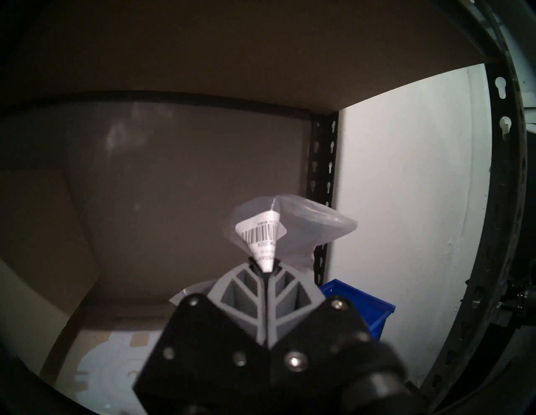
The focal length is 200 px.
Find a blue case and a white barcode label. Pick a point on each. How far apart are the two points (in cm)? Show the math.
Blue case: at (362, 301), depth ≈ 29.2 cm
White barcode label: at (261, 235), depth ≈ 11.7 cm
Gap in the image plane ≈ 19.6 cm
Depth gap = 29.2 - 11.7 = 17.5 cm
Straight-line distance = √(gap in the image plane² + depth gap²) = √(19.6² + 17.5²) = 26.3 cm
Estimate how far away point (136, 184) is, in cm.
31.3
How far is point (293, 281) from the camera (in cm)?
9.7
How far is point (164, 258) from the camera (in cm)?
34.9
